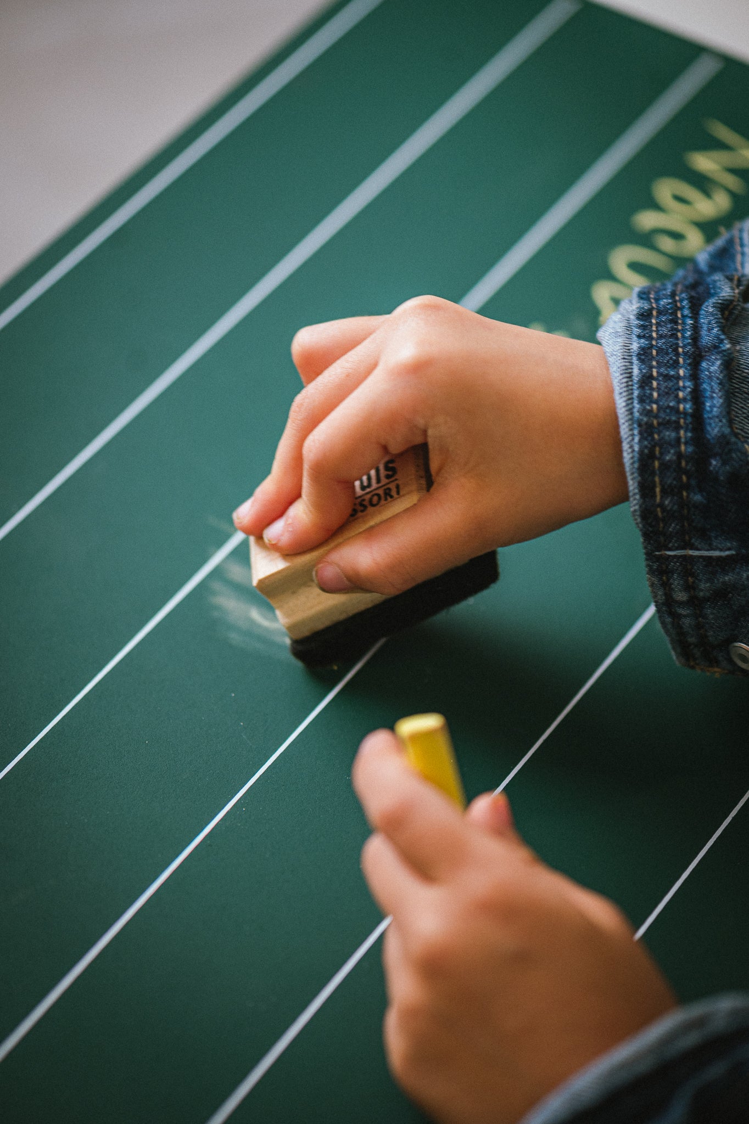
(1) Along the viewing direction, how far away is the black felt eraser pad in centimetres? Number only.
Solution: 38.6
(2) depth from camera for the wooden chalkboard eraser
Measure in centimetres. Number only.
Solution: 37.8
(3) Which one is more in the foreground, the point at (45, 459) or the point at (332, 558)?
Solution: point at (332, 558)
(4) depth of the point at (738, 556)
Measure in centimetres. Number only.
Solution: 34.3
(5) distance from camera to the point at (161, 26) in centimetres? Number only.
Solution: 51.8
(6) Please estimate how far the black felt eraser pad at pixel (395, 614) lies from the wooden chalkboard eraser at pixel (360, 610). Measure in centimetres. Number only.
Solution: 1.5
